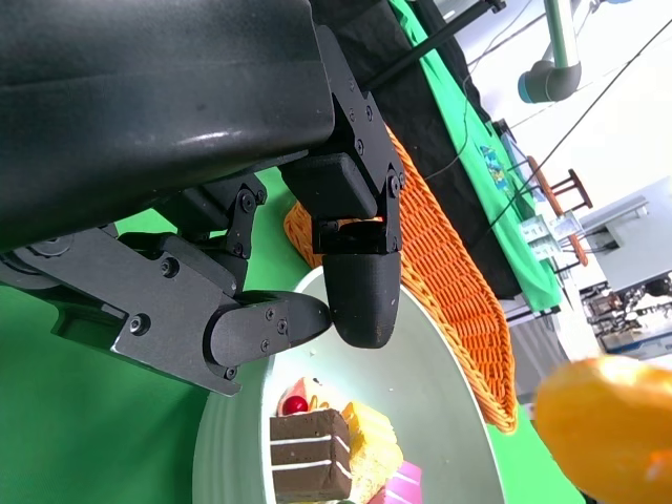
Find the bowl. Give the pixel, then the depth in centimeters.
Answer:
(441, 389), 31.2 centimeters

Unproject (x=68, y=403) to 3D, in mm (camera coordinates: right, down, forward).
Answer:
(-122, 67, 180)

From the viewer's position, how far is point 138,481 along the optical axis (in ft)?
0.618

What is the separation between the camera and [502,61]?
64.27 inches

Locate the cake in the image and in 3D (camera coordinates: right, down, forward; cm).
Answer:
(314,450), at (-1.5, 9.9, 20.5)

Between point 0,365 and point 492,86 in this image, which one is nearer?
point 0,365

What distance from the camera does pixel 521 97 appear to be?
135.7 centimetres

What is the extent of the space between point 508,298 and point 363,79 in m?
0.624

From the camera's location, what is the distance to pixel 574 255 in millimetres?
1089

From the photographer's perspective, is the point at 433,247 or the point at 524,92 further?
the point at 524,92

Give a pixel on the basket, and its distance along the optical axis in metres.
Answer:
[452, 273], 0.482 metres

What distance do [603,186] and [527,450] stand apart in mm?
1727

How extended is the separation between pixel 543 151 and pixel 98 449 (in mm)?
1980

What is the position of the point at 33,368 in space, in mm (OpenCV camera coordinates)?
(-134, 50, 176)

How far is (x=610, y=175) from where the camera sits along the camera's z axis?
6.194 feet

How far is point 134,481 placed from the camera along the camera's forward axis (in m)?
0.187

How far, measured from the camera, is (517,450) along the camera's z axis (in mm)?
575

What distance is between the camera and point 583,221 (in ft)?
4.718

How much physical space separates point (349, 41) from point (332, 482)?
86.6 centimetres

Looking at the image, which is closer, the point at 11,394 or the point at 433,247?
the point at 11,394
